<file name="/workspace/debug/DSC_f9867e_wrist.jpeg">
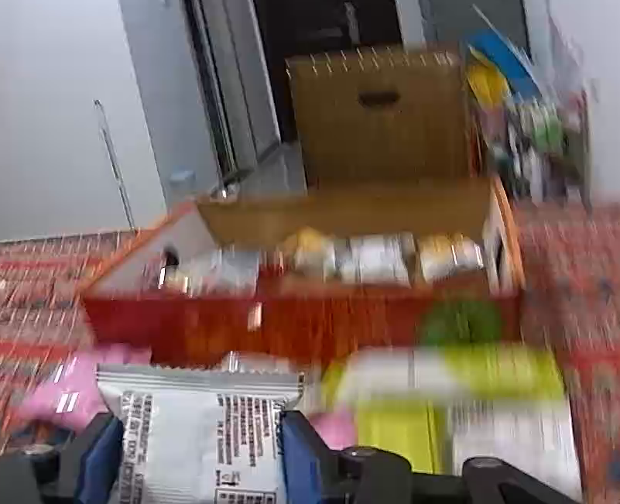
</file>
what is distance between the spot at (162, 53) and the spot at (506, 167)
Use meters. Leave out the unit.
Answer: 1.94
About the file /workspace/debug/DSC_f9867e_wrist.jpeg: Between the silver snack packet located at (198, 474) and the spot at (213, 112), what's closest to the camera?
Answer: silver snack packet located at (198, 474)
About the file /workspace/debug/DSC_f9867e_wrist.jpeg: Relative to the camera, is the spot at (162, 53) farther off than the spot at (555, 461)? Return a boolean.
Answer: True
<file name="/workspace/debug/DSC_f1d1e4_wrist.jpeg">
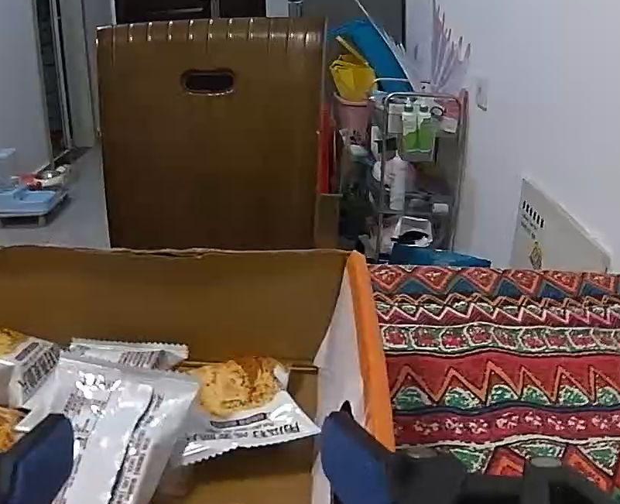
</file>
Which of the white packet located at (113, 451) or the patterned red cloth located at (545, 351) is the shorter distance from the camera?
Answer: white packet
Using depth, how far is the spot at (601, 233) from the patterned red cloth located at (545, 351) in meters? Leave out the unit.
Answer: 0.69
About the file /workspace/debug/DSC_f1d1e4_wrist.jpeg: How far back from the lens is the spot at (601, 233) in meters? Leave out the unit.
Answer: 0.90
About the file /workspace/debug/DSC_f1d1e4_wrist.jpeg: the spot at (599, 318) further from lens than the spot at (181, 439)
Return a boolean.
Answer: True
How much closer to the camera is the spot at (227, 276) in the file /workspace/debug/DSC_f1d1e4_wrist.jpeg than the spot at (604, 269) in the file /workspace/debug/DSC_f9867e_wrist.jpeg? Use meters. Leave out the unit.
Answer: 0.21
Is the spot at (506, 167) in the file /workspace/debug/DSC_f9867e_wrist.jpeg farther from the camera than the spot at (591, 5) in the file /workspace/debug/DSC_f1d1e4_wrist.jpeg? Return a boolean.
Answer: True
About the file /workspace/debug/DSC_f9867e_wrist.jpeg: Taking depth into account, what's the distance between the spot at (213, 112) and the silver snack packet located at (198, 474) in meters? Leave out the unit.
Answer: 3.80
